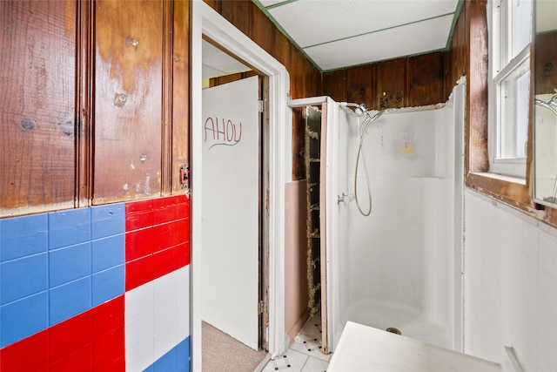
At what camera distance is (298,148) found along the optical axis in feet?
6.80

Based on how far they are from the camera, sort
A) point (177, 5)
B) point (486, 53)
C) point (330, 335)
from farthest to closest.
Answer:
point (330, 335), point (486, 53), point (177, 5)

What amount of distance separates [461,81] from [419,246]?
4.08ft

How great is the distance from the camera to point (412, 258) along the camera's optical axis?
217cm

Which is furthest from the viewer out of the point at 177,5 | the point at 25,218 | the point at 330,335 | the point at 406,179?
the point at 406,179

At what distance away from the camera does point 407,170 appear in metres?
2.17

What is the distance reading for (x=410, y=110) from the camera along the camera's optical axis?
2.10 metres

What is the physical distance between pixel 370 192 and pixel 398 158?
13.4 inches

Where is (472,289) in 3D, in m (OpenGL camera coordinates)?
(0.90, -0.48, -1.27)

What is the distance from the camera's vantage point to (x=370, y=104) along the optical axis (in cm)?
231

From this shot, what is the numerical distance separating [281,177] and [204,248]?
842mm

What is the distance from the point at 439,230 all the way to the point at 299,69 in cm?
162

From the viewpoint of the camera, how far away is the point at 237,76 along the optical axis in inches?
82.4

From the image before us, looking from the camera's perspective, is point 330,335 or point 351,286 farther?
point 351,286

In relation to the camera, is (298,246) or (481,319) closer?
(481,319)

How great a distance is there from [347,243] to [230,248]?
3.23 ft

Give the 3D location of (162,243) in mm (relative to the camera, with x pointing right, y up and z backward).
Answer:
(-415, -205, -975)

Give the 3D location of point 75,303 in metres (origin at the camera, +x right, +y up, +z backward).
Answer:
(-0.55, -0.32, -0.74)

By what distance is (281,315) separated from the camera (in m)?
1.83

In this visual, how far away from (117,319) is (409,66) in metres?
2.45

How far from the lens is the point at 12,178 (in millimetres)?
622

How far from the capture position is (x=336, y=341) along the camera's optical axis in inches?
71.9

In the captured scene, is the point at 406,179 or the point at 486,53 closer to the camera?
the point at 486,53
